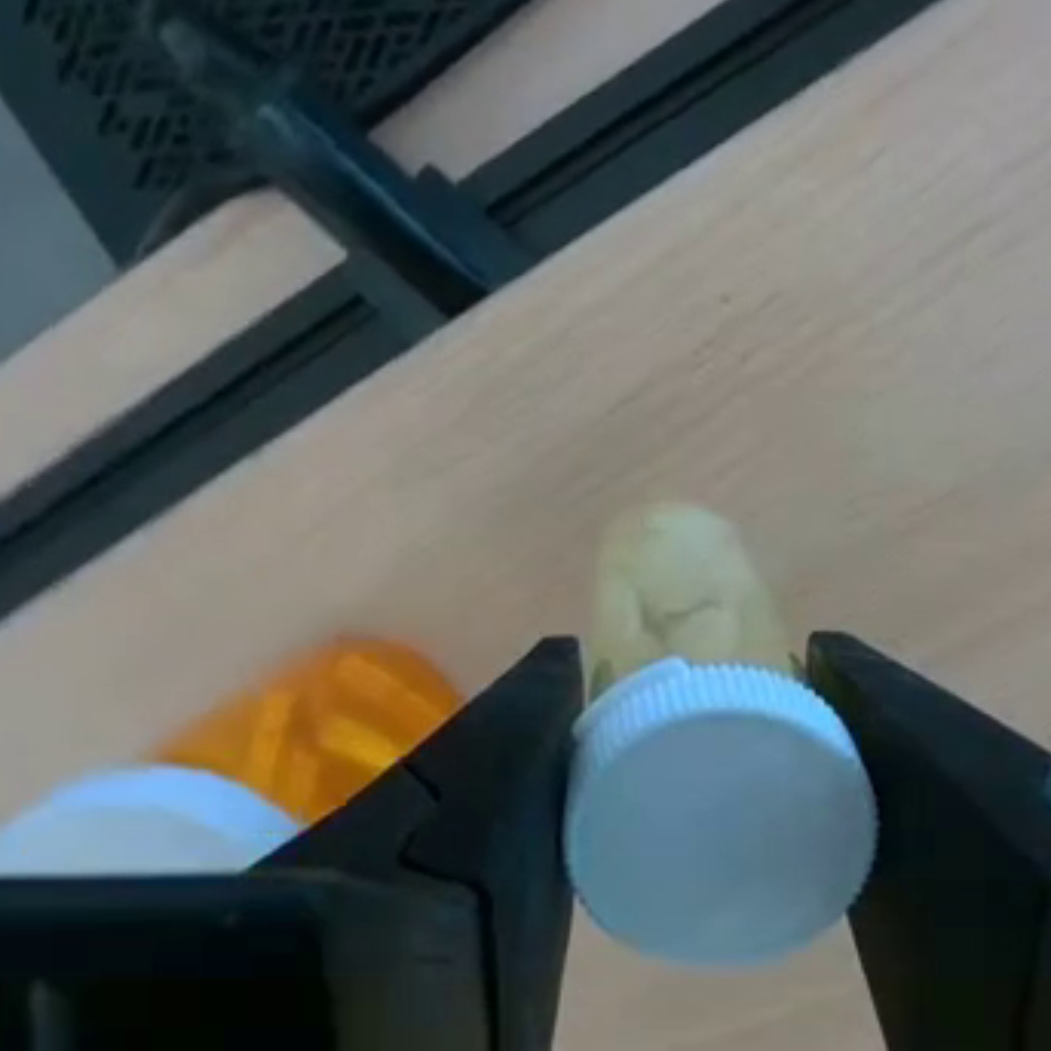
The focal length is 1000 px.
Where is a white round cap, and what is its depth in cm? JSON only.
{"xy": [157, 819], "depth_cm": 9.7}
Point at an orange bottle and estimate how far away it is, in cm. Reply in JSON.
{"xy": [335, 715], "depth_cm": 15.4}
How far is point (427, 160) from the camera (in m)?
0.192
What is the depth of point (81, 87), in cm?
50.3
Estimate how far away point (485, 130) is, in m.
0.190
